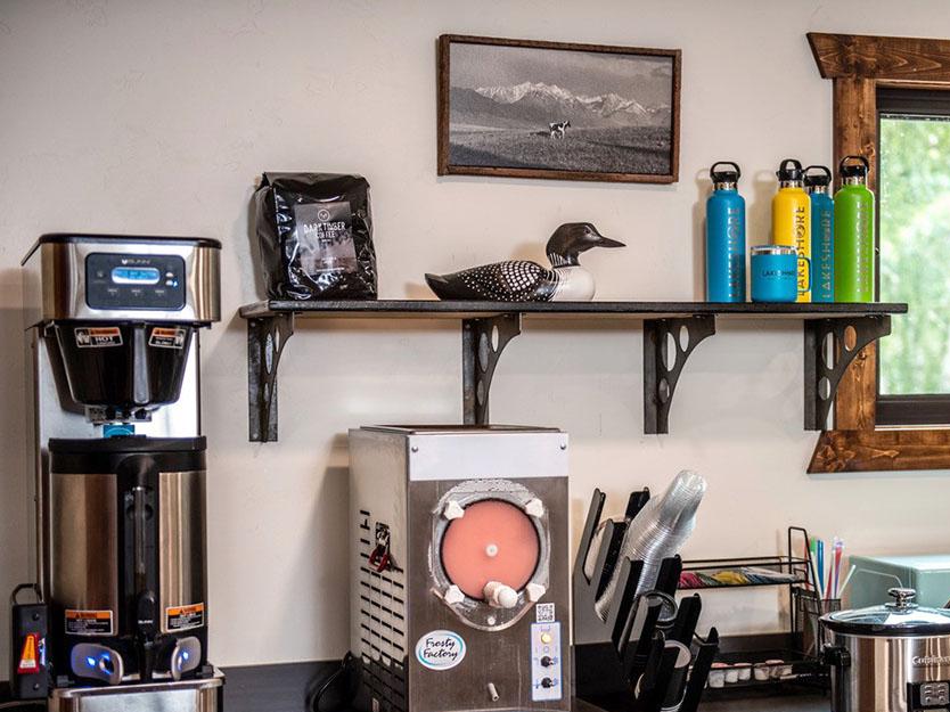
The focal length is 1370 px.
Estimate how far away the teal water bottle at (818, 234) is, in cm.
284.4
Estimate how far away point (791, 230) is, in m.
2.834
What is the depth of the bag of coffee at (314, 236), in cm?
251.8
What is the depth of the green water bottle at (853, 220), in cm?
285.5
